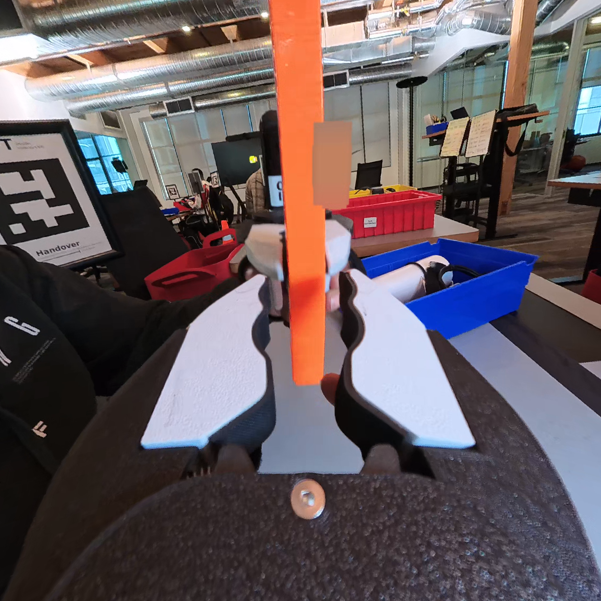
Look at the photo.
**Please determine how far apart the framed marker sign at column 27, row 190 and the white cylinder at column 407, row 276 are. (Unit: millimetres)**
About 795 millimeters.

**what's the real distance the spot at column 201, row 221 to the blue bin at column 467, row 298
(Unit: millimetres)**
About 4442 millimeters.

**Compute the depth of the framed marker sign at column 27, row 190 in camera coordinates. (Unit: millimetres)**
About 612 millimeters.

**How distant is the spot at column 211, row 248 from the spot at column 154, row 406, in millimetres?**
About 1269 millimeters.

